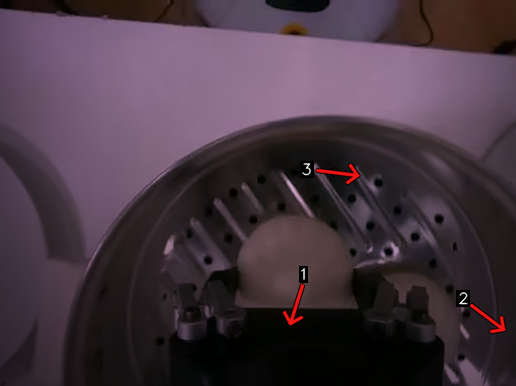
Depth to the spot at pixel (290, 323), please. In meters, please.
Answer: 0.155m
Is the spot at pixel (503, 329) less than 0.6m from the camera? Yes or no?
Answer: yes
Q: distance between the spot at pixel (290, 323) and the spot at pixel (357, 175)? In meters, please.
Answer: 0.134m
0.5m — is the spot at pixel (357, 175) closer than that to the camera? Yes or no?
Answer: yes
